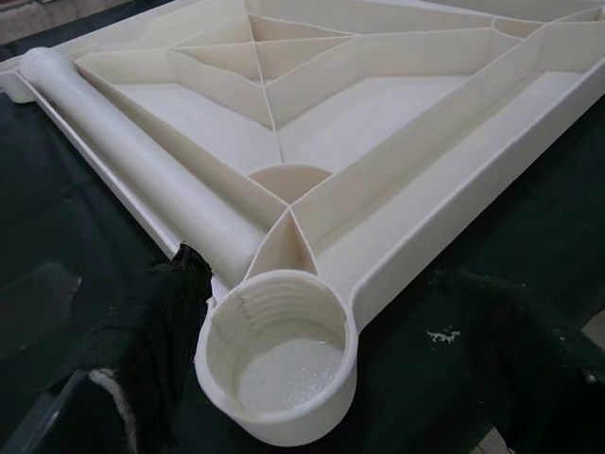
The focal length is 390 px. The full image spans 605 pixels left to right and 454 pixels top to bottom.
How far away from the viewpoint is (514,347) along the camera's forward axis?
0.242 feet

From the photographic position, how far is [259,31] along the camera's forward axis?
0.399 m

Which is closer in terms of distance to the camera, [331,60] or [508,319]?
[508,319]

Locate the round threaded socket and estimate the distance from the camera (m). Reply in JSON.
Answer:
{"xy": [280, 356], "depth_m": 0.155}

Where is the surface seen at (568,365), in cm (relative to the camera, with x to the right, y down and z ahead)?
(4.3, 2.2, 6.2)

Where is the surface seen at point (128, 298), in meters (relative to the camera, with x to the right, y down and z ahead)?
(-0.034, 0.013, 0.073)

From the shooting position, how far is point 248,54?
0.343 metres

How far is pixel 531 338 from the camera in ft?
0.229

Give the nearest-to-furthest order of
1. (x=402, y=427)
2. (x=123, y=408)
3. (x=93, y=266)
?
(x=123, y=408)
(x=402, y=427)
(x=93, y=266)

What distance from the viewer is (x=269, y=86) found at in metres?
0.281

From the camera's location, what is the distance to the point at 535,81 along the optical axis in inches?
11.39

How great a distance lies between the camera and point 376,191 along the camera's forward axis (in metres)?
0.217

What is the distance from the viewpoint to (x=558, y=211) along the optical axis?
8.67 inches

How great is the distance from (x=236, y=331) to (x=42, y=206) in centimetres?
21.5

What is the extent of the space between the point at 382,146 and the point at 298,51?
0.566 feet

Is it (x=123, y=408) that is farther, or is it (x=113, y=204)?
(x=113, y=204)

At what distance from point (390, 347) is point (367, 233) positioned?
0.194 ft

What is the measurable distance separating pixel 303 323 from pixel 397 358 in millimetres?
46
